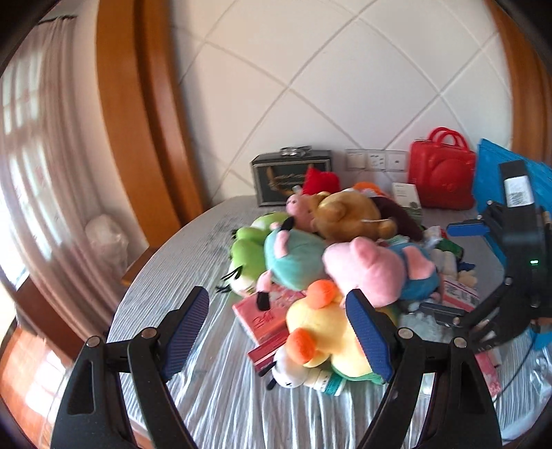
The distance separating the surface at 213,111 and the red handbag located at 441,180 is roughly 35in.
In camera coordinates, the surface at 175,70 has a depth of 24in.
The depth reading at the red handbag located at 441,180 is 21in.
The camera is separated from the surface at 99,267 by 41in.
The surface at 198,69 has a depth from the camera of 25in.
